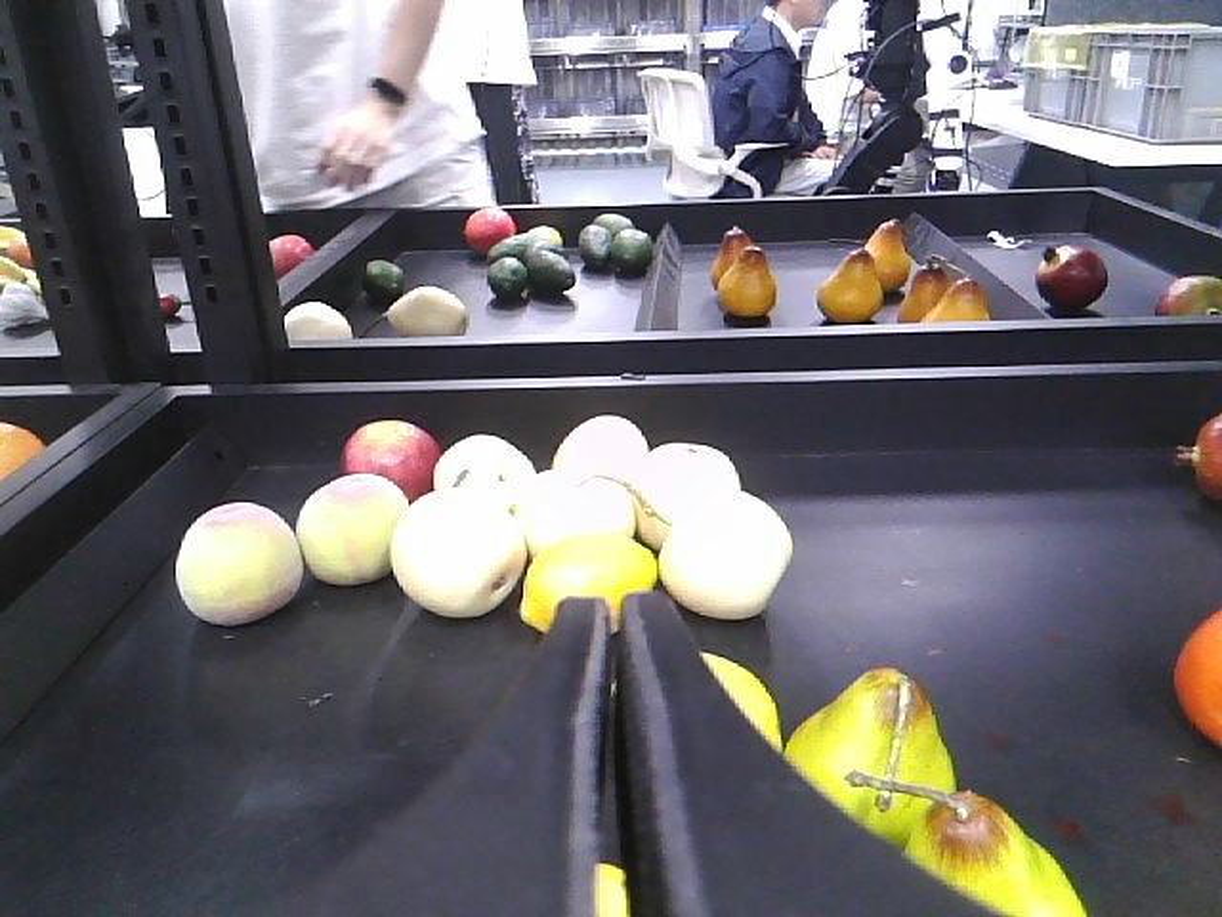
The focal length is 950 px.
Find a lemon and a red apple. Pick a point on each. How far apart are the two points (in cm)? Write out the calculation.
Lemon: pixel (596, 564), depth ≈ 57.4 cm
Red apple: pixel (1072, 276), depth ≈ 113.2 cm
Gap across the image ≈ 61.9 cm
Depth gap = 113.2 − 57.4 = 55.8 cm
Distance = √(gap across the image² + depth gap²) = √(61.9² + 55.8²) = 83.3 cm
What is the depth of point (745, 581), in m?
0.575
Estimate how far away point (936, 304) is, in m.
1.038
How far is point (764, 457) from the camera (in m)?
0.828
